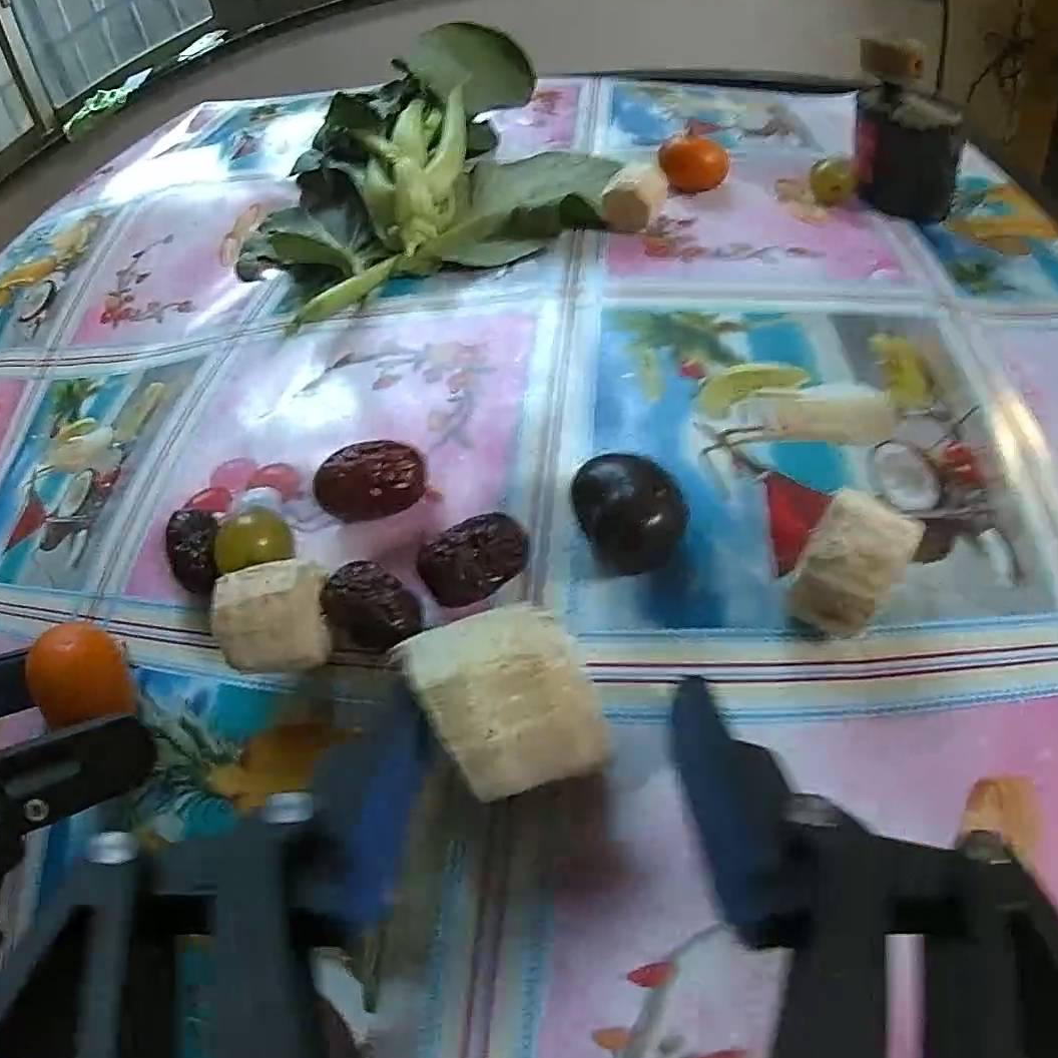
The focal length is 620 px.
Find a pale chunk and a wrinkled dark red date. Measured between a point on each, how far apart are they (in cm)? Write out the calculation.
Pale chunk: at (501, 681), depth ≈ 9.7 cm
Wrinkled dark red date: at (379, 478), depth ≈ 15.0 cm
Difference in the image plane ≈ 5.1 cm
Depth difference = 15.0 - 9.7 = 5.3 cm
Distance = sqrt(difference in the image plane^2 + depth difference^2) = sqrt(5.1^2 + 5.3^2) = 7.4 cm
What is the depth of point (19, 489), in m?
0.205
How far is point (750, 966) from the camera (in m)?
0.089
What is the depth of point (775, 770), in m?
0.083
